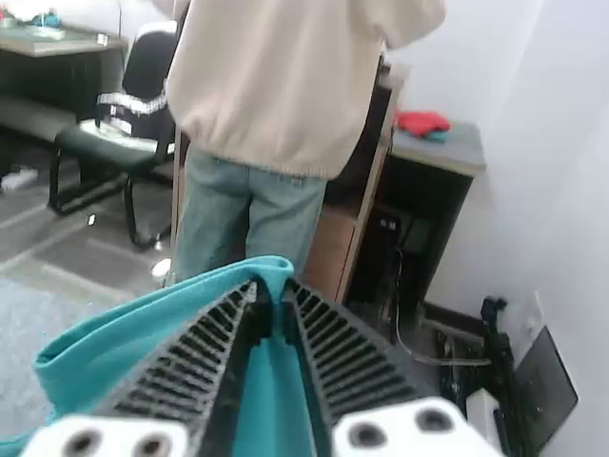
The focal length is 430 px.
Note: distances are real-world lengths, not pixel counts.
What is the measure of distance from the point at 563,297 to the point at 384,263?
25.60 inches

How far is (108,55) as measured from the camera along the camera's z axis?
221.4 cm

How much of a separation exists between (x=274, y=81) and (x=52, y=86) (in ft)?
5.992

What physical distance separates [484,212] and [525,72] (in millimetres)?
511

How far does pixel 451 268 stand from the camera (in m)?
1.793

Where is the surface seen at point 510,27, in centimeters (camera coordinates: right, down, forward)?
(71.8, -67.0, 148.0)

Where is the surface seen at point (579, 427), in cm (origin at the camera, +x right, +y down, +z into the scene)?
(66.0, 48.1, 101.8)

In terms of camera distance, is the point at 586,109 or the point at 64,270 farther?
the point at 64,270

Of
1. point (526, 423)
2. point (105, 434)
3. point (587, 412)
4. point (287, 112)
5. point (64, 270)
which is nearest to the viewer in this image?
point (105, 434)

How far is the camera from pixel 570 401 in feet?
3.533

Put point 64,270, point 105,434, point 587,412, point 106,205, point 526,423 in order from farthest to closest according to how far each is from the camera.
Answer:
point 106,205 → point 64,270 → point 526,423 → point 587,412 → point 105,434

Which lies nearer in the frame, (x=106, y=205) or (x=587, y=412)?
(x=587, y=412)

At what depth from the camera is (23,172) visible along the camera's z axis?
2.271 m

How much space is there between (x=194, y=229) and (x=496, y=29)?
4.074 feet

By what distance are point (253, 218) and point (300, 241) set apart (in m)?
0.121

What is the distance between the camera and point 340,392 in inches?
3.45

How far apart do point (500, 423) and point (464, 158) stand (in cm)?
80.8

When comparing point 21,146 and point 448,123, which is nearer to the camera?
point 448,123

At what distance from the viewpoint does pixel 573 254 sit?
133.3 centimetres

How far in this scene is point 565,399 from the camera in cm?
110.4

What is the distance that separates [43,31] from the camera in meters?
2.062

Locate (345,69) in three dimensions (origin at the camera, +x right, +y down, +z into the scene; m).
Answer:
(0.090, -0.302, 0.846)

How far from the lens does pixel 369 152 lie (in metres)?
1.122
